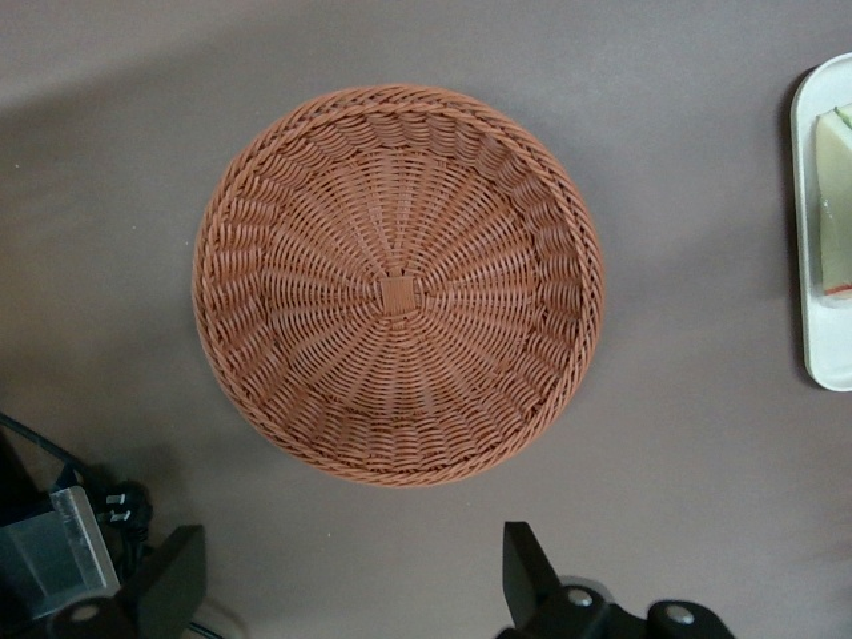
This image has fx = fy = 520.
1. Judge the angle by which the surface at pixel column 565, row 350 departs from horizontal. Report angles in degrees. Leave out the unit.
61
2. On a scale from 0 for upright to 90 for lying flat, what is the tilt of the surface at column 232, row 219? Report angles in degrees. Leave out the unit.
29
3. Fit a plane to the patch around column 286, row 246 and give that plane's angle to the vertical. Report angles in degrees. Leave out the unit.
90
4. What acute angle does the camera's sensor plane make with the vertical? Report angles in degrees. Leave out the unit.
76
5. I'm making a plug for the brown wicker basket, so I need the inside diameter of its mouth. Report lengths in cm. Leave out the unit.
27.4
